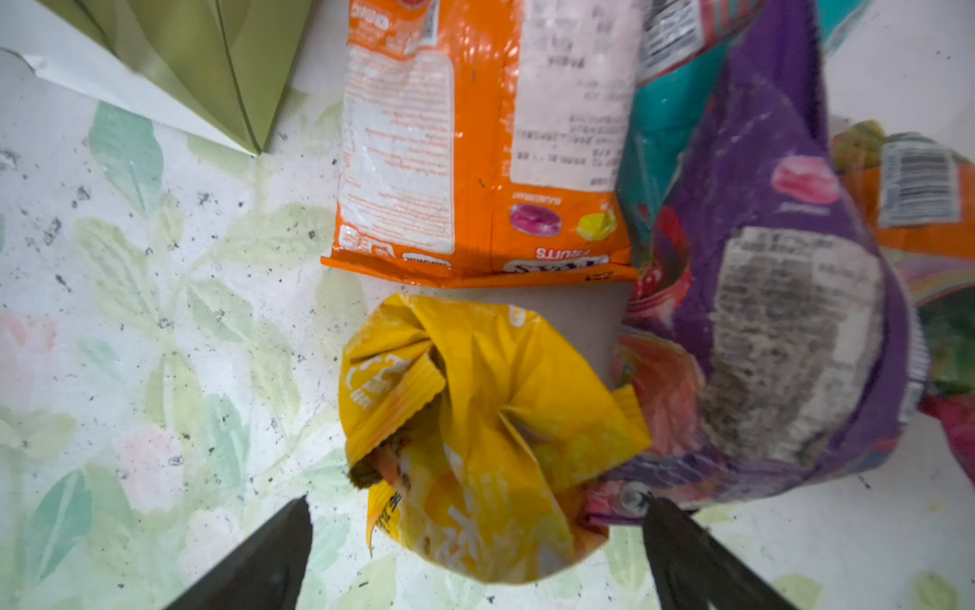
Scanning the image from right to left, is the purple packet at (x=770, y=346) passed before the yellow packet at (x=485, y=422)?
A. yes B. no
A.

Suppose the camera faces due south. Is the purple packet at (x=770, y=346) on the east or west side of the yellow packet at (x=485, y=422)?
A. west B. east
A.

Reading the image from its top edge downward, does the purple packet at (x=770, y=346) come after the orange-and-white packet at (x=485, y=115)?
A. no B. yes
B.

